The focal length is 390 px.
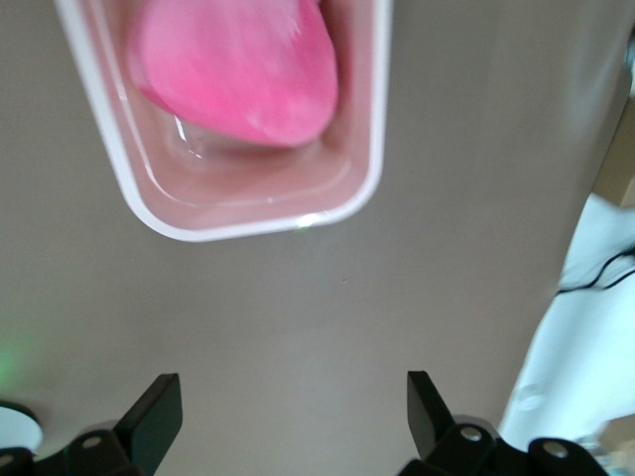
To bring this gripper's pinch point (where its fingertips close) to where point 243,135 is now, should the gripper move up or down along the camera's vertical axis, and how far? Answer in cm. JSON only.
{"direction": "up", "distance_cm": 16.7}

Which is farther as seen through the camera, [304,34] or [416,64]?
[416,64]

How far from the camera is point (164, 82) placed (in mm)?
348

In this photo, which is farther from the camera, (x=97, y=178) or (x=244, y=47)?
(x=97, y=178)

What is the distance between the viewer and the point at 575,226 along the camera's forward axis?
2.203ft

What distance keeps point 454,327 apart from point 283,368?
0.336 metres

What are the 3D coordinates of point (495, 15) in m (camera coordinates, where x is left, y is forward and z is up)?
(-0.214, 0.462, 0.273)

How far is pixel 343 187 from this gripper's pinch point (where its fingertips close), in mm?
262

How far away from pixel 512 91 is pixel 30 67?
0.573 metres

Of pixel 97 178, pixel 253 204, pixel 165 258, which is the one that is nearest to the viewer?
pixel 253 204

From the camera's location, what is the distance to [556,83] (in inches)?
20.68

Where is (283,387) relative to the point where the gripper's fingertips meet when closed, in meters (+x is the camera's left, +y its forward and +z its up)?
(0.058, 0.555, -0.218)

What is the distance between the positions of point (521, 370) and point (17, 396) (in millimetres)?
970

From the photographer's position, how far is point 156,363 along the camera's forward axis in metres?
0.623

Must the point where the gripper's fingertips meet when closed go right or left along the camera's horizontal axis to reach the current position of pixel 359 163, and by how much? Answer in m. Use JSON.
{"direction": "right", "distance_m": 0.052}

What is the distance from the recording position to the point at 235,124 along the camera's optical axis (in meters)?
0.384

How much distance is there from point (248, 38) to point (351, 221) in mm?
294

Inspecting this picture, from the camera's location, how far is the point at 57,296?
1.715ft

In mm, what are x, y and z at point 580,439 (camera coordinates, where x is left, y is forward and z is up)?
(-764, 1113, -586)

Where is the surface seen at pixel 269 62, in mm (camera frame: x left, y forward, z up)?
(48, 362, 167)

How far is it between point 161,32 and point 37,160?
23.2 cm

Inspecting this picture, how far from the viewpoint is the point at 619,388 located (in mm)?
1006

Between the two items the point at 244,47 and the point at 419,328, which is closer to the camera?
the point at 244,47

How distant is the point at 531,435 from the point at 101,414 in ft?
3.451

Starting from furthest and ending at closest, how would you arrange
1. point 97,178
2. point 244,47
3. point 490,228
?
1. point 490,228
2. point 97,178
3. point 244,47

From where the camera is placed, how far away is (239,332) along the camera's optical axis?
0.628 m

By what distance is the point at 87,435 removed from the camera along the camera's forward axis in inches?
4.14
